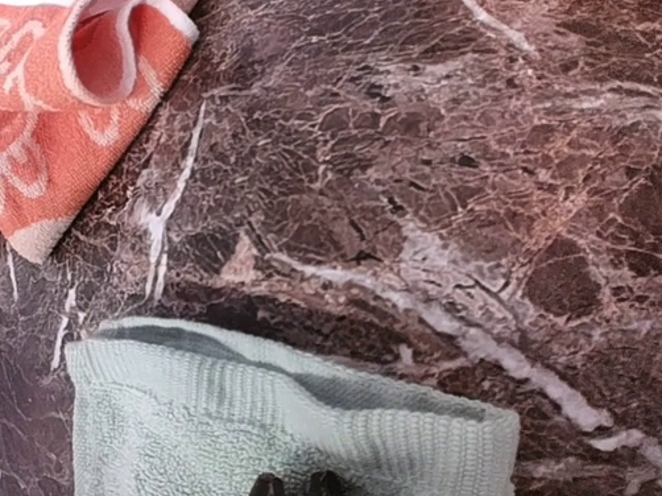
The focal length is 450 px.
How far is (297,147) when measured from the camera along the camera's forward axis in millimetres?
126

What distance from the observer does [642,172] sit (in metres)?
0.08

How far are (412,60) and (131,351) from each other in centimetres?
11.1

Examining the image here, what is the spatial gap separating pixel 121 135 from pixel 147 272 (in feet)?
0.18

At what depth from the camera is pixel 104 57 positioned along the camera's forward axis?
0.14 m

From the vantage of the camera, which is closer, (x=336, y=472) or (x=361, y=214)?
(x=336, y=472)

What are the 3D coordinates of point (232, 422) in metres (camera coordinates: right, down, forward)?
(-0.024, 0.043, 0.103)

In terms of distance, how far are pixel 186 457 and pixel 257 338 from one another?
0.04m

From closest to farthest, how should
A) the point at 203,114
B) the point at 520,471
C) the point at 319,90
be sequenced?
the point at 520,471, the point at 319,90, the point at 203,114

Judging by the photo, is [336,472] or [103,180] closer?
[336,472]

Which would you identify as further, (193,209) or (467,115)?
(193,209)

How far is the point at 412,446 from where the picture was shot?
0.08 meters

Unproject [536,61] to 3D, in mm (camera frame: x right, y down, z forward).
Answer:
(52, -46, 99)

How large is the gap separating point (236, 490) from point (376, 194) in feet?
0.27

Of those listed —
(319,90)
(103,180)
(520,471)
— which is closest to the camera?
(520,471)

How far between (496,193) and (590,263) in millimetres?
27

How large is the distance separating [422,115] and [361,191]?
0.03 meters

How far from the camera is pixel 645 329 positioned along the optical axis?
3.08 inches

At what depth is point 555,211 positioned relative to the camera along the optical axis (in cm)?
9.2

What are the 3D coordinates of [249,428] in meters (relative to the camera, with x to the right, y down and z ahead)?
(-0.019, 0.043, 0.101)

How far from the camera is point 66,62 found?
11.9 centimetres

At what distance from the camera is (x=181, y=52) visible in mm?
149

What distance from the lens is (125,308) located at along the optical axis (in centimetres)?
14.7
